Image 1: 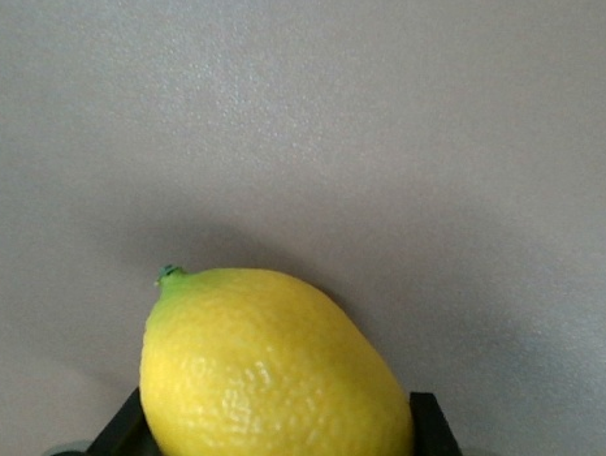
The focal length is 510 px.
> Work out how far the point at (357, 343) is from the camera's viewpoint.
~13.6 cm
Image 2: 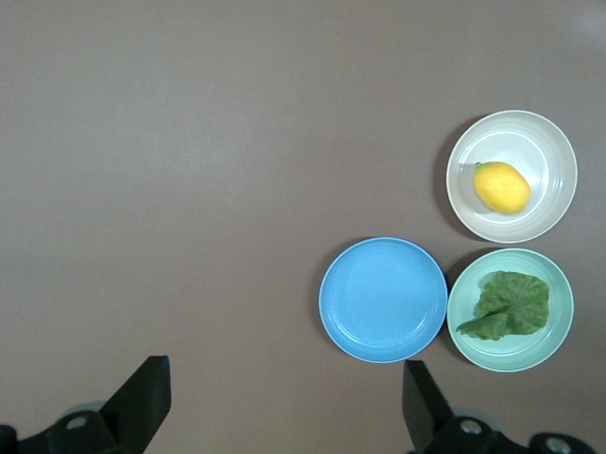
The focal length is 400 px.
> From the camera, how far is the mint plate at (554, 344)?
~61.5 cm
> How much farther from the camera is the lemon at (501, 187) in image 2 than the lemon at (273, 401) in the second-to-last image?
45.1 cm
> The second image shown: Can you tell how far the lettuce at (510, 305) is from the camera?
~61.6 cm
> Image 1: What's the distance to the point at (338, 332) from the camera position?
~13.3 cm
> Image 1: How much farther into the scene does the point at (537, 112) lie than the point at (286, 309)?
~3.6 cm
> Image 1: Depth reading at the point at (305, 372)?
~11.9 cm
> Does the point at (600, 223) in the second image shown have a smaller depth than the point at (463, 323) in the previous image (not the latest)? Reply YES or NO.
NO
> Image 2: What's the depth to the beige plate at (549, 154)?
~59.4 cm
